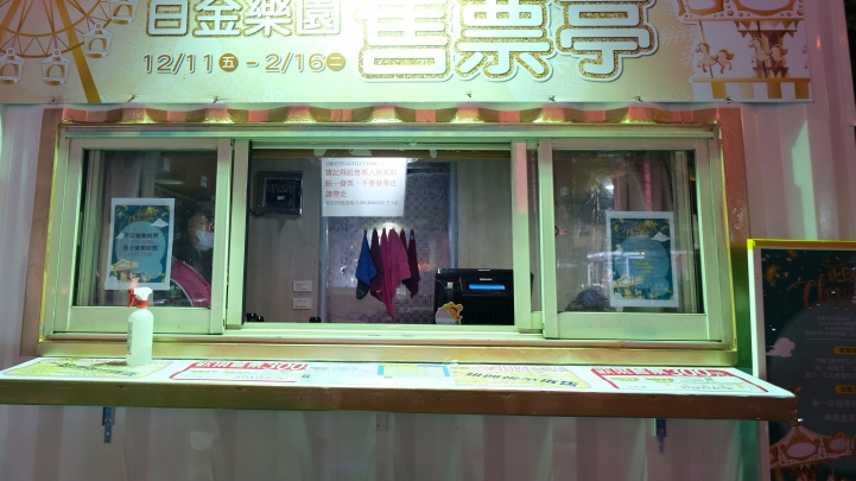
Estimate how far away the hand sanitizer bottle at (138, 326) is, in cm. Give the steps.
Opposite edges: (142, 287), (138, 365)
Real span ≈ 23.9 cm
Span in pixels = sqrt((142 - 138)^2 + (365 - 287)^2) = 78 px
Focal length ≈ 680 px
Distance from the camera = focal length * real span / span in pixels = 680 * 23.9 / 78 = 208.4 cm
